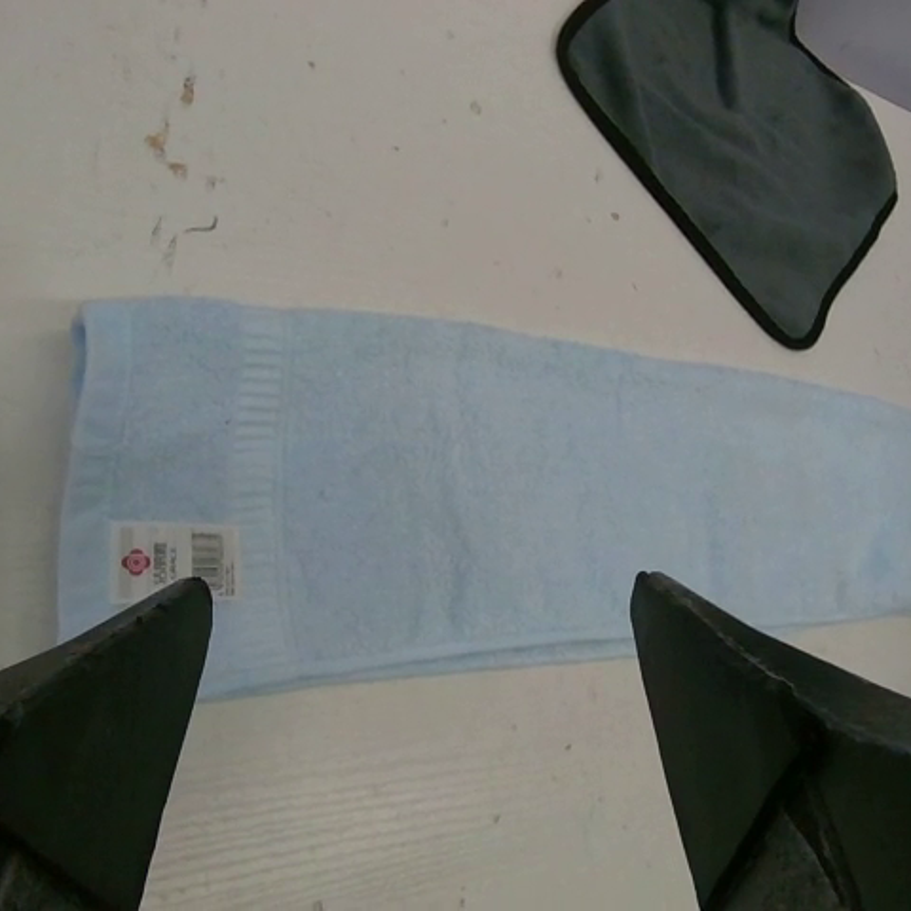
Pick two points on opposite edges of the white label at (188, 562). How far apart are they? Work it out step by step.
Actual span ≈ 4.7 cm
Edge pixels: (111, 562), (238, 562)
Span in pixels = 238 - 111 = 127 px
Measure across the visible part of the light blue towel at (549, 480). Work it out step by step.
Actual span ≈ 17.1 cm
Edge pixels: (536, 660), (559, 342)
Span in pixels = √((559 - 536)² + (660 - 342)²) = 319 px
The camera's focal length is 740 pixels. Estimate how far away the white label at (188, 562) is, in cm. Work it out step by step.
Depth = focal length · actual span / span in pixels = 740 · 4.7 / 127 = 27.4 cm
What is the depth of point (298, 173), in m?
0.352
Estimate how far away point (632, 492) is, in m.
0.415
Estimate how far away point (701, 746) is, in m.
0.109
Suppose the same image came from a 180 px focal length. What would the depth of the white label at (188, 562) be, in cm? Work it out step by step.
Depth = focal length · actual span / span in pixels = 180 · 4.7 / 127 = 6.7 cm
